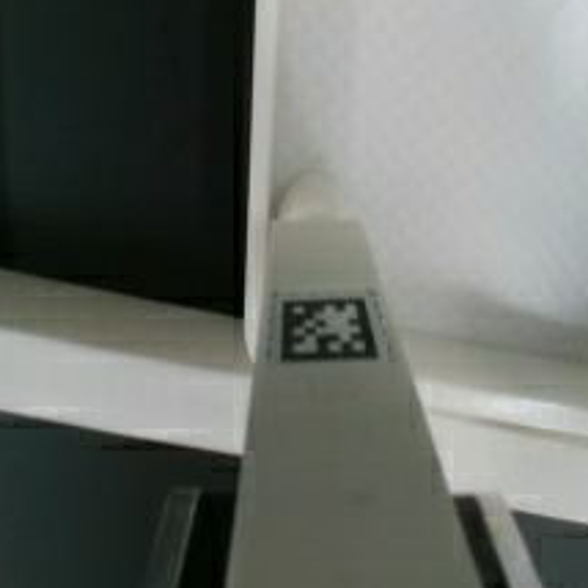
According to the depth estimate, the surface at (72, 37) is 17.2 cm from the camera.
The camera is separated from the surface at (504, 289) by 19.0 cm.
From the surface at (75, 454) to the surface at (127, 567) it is 4.3 cm.
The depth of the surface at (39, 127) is 18.0 cm.
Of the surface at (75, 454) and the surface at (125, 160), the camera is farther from the surface at (75, 454).
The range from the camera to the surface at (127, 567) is 22.7 cm.
